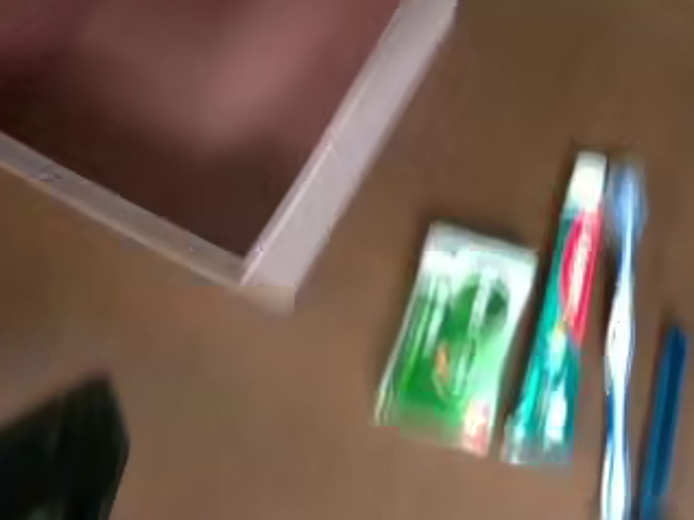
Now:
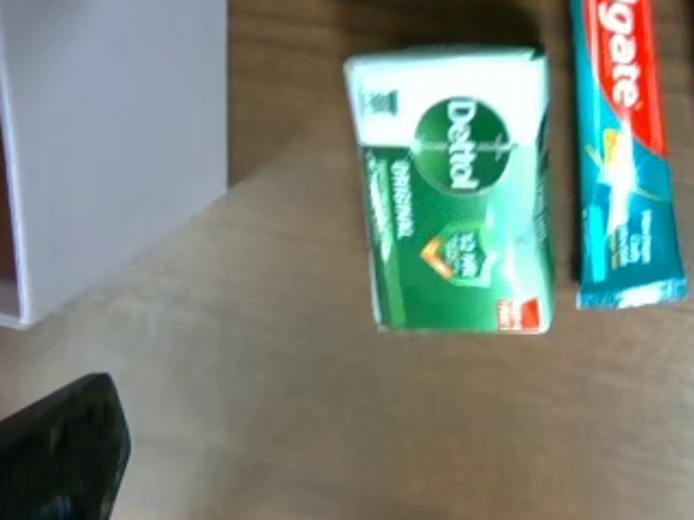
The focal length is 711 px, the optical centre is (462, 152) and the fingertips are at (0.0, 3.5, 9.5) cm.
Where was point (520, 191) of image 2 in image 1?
[501, 350]
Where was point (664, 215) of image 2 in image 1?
[569, 407]
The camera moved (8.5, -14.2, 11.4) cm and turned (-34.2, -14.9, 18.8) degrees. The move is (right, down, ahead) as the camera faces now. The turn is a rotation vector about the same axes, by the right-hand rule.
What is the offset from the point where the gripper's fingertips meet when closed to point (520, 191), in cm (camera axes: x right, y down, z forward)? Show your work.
In image 1: (501, 350)
Lens distortion: small
Without the rotation = (501, 350) rotated by (34.2, 14.9, -18.8) degrees = (693, -143)
Disparity in y = -143 - 191 = -334 px
Pixels from centre = -143 - 152 = -295 px
Depth = (focal length × move down - pixels from centre × move ahead) / disparity = (711 × (-14.2) - (-295) × 11.4) / (-334) = (-10096.2 - (-3363)) / (-334) = -6733.2 / (-334) = 20.2 cm
Right of the camera = (x - centre x) × depth / focal length = (520 - 462) × 20.2 / 711 = 1.6 cm
Down from the camera = (y - centre y) × depth / focal length = (191 - 152) × 20.2 / 711 = 1.1 cm
From the fingertips = (right, down, depth) - fingertips = (1.6, 1.1, 20.2) - (0.0, 3.5, 9.5) = (1.6, -2.4, 10.7) cm
Between the fingers? no
